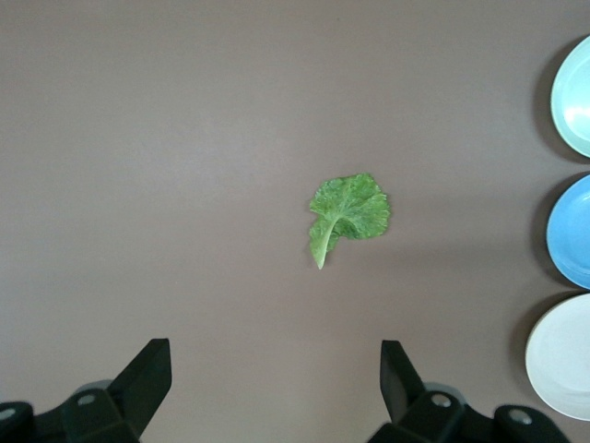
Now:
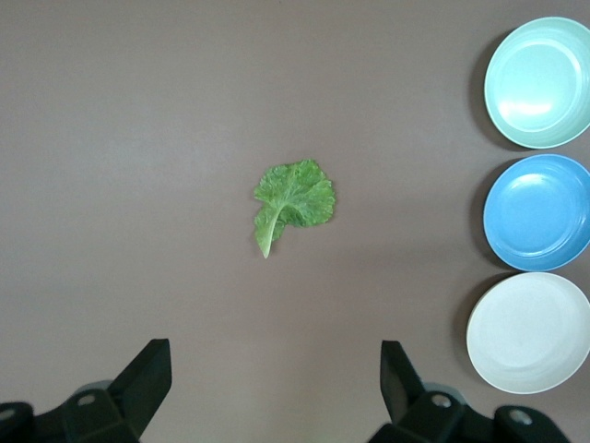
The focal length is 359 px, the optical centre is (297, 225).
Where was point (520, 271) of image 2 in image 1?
[587, 291]
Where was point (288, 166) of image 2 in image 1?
[343, 179]
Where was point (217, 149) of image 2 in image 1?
[274, 163]
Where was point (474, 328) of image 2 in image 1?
[534, 347]
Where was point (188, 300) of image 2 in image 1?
[244, 306]
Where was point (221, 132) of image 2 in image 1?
[279, 146]
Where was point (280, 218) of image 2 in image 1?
[335, 230]
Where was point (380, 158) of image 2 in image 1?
[436, 171]
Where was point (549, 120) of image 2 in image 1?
out of view
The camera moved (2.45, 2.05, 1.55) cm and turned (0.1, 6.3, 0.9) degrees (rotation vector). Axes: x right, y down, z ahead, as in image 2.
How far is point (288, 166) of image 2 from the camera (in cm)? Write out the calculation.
Match in image 1: (343, 179)
Lens distortion: small
Without the rotation = (343, 179) rotated by (-0.1, -6.3, -0.9) degrees = (303, 180)
Parallax in x = 303 - 288 = 15 px
Pixels from centre = 303 - 297 = 6 px
Depth = (focal length * move right - pixels from centre * move ahead) / parallax = (359 * 2.45 - 6 * 1.55) / 15 = (879.55 - 9.3) / 15 = 870.25 / 15 = 58.0 cm
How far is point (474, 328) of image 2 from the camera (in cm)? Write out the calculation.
Match in image 1: (534, 347)
Lens distortion: small
Without the rotation = (534, 347) rotated by (-0.1, -6.3, -0.9) degrees = (483, 337)
Parallax in x = 483 - 474 = 9 px, too small to triangulate
Depth by eye ~ 63.0 cm
